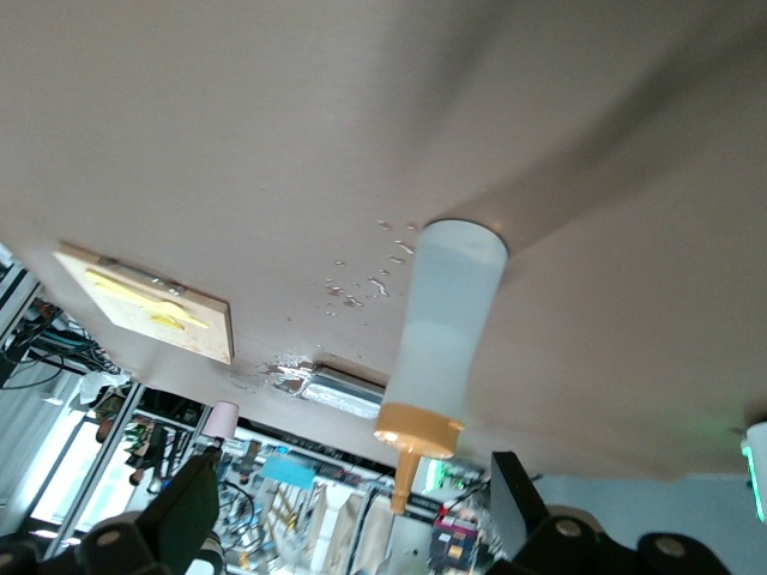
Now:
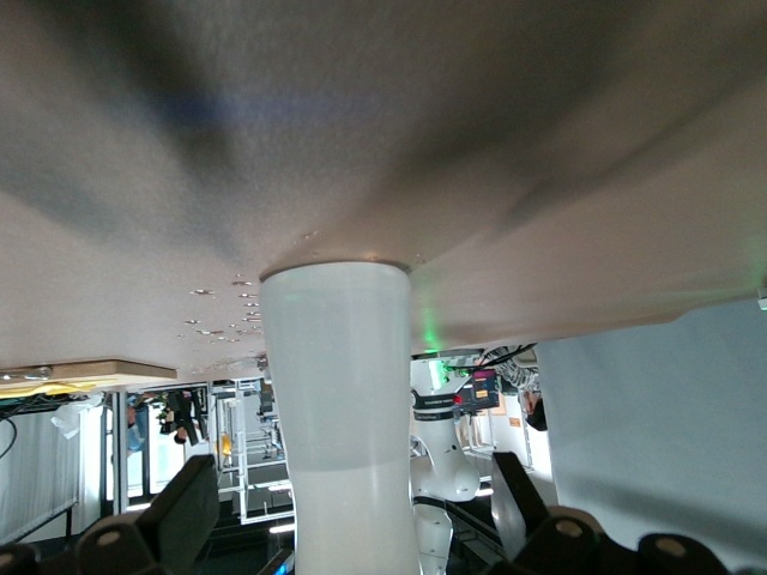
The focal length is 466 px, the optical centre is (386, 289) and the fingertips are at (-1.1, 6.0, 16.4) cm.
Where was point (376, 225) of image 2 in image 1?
[517, 196]
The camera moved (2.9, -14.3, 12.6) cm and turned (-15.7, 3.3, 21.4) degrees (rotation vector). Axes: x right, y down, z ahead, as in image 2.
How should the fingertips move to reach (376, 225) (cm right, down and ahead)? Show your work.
Match in image 1: (517, 196)
Lens distortion: small
Without the rotation = (517, 196) rotated by (15.7, -3.3, -21.4) degrees = (430, 14)
Parallax in y = 14 - 225 = -211 px
Pixels from centre = 14 - 289 = -275 px
Depth = (focal length * move down - pixels from centre * move ahead) / parallax = (466 * (-14.3) - (-275) * 12.6) / (-211) = (-6663.8 - (-3465)) / (-211) = -3198.8 / (-211) = 15.2 cm
Right of the camera = (x - centre x) * depth / focal length = (376 - 386) * 15.2 / 466 = -0.3 cm
Down from the camera = (y - centre y) * depth / focal length = (225 - 289) * 15.2 / 466 = -2.1 cm
Offset = (right, down, depth) - fingertips = (-0.3, -2.1, 15.2) - (-1.1, 6.0, 16.4) = (0.8, -8.1, -1.2) cm
Is that point where the fingertips would close? no
